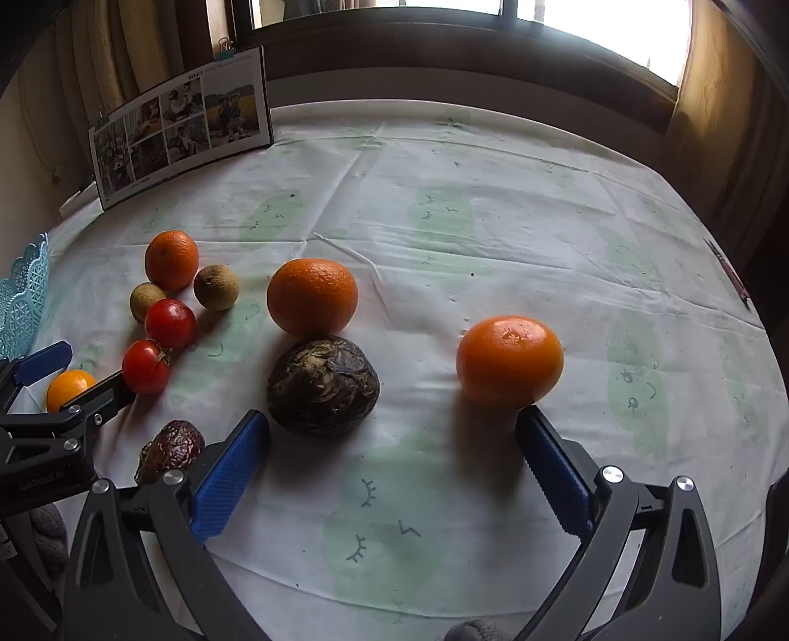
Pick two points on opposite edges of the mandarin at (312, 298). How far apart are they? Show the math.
Physical span: about 3.9 cm
Edges: (266, 298), (358, 298)
Span in pixels = 358 - 266 = 92 px
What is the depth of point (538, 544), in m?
0.080
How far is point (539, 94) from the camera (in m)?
0.460
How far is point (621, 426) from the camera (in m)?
0.104
